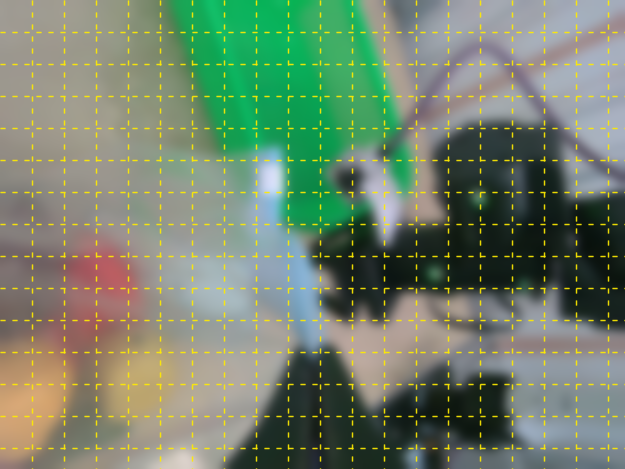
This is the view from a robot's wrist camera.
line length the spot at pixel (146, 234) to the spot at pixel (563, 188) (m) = 0.27
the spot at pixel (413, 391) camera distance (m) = 0.57
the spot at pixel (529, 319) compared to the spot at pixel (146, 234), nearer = spot at pixel (146, 234)
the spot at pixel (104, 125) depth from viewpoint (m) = 0.35
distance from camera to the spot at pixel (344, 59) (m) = 0.54
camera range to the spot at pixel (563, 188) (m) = 0.20
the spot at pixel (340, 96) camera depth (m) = 0.55
